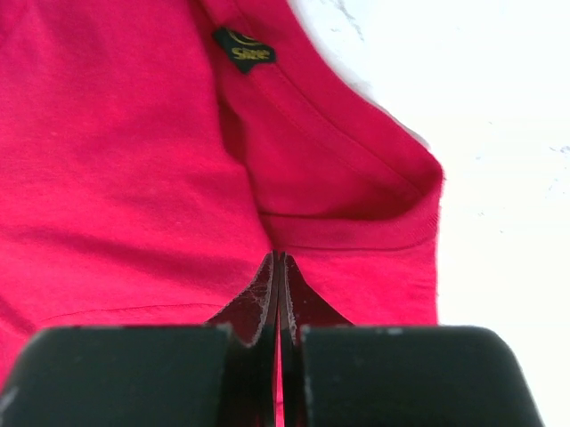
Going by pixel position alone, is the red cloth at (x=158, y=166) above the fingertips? Yes.
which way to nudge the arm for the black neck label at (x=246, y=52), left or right Hmm, left.
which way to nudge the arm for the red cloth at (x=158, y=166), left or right Hmm, left.
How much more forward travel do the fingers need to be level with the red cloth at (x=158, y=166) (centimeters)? 2.2 cm.
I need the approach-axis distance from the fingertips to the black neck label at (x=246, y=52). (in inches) Approximately 1.3 in.
